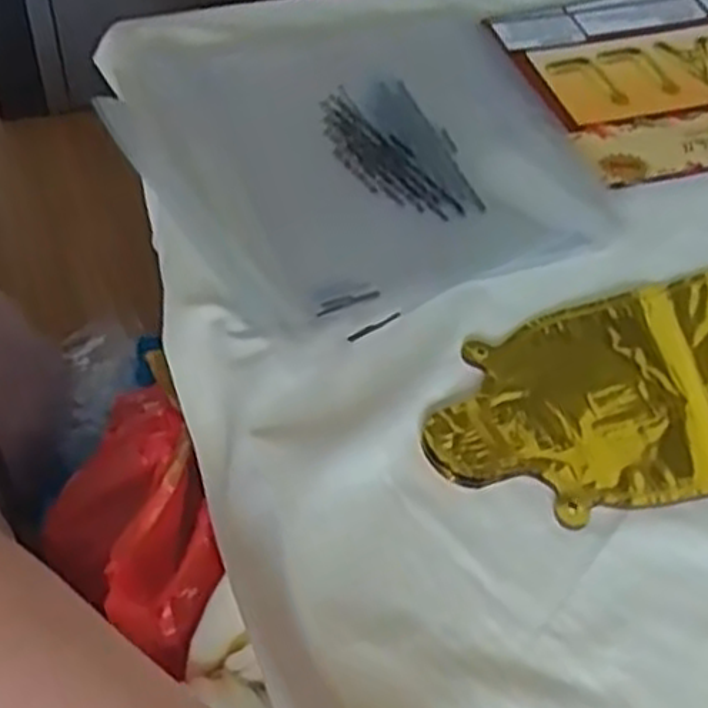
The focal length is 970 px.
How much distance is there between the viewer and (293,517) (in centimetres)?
41.5

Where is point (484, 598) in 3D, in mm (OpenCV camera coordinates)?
(53, 101, 396)

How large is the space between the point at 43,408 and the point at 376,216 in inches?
30.78

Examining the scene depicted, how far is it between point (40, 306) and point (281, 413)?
160.4 cm

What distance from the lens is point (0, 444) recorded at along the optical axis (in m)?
1.21

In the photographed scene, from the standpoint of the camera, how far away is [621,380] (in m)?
0.47

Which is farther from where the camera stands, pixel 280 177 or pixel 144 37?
pixel 144 37

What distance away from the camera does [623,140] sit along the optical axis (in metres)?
0.58

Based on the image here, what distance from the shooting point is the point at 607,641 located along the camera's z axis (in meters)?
0.39

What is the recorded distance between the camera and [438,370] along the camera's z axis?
0.46 m

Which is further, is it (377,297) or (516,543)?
(377,297)

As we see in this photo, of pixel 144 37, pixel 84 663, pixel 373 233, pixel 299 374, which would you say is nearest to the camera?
pixel 84 663

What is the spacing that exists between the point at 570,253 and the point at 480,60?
0.550 ft

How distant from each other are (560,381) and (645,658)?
139 millimetres

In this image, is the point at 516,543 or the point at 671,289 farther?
the point at 671,289

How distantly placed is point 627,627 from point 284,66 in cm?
37.4

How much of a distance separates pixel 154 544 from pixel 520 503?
27.7 centimetres

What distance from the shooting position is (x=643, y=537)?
1.371 feet

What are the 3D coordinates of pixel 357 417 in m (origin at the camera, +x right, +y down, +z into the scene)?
(0.001, 0.029, 0.442)

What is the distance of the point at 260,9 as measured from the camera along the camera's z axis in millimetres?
639

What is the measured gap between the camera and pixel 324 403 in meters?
0.44

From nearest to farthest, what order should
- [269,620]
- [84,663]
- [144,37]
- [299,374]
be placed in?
[84,663]
[269,620]
[299,374]
[144,37]

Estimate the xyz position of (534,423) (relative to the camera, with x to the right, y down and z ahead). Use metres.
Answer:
(0.084, 0.032, 0.451)
